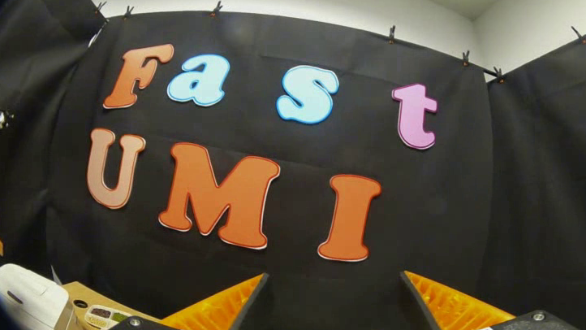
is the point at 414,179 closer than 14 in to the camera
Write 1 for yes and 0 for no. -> 0
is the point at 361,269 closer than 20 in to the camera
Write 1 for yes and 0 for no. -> 0
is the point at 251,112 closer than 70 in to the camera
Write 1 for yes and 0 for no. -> 1
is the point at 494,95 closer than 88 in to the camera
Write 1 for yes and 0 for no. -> 1
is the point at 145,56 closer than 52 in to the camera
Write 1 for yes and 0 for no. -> 1
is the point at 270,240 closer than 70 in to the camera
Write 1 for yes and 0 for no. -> 1
